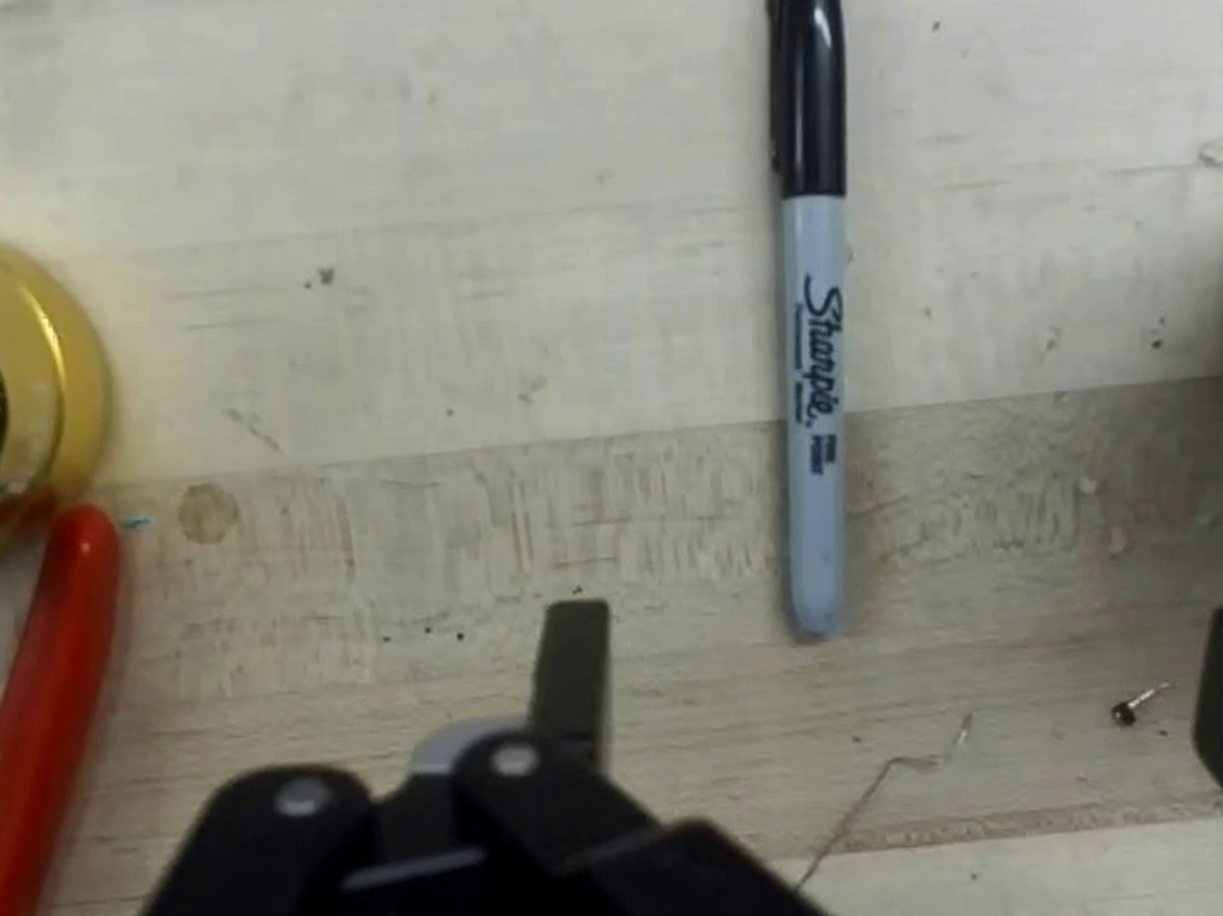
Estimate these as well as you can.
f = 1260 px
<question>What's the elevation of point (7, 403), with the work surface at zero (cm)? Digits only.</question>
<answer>3.9</answer>
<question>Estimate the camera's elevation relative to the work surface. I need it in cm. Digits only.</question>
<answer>25.8</answer>
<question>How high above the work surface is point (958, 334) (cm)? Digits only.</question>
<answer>0.0</answer>
